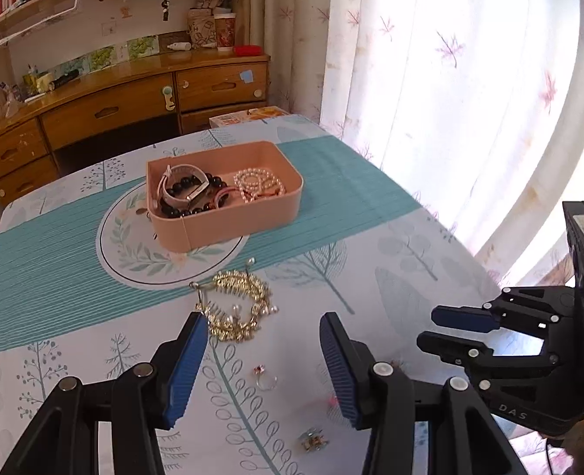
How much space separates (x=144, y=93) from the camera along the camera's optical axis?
2.256 feet

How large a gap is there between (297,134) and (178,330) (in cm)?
40.5

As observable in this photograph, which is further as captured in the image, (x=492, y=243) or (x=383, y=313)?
(x=492, y=243)

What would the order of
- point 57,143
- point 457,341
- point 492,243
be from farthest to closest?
point 57,143
point 492,243
point 457,341

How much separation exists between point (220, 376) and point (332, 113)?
721 mm

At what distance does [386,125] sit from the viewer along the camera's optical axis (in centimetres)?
52.4

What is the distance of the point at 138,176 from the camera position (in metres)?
0.359

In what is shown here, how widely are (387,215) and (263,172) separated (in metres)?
0.182

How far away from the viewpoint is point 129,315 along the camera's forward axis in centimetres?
21.3

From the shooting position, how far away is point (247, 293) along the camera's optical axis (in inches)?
9.68

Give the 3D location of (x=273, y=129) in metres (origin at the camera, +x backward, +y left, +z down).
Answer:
(-0.489, 0.033, -0.208)

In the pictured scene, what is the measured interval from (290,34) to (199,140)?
64.2cm

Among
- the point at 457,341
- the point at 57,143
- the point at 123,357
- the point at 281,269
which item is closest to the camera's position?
the point at 457,341

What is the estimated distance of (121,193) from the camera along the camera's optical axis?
12.96 inches

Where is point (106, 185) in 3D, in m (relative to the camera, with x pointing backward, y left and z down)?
(-0.340, 0.286, -0.084)

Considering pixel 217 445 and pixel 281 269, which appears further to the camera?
pixel 281 269

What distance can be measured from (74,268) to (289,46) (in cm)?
93.5

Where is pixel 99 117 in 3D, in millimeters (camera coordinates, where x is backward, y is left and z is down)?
(-652, 621, -408)

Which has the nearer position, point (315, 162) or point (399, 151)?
point (315, 162)

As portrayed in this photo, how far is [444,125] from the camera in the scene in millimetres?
400

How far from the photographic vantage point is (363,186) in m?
0.385

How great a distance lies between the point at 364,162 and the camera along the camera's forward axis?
434 mm

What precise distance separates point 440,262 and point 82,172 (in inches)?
22.78
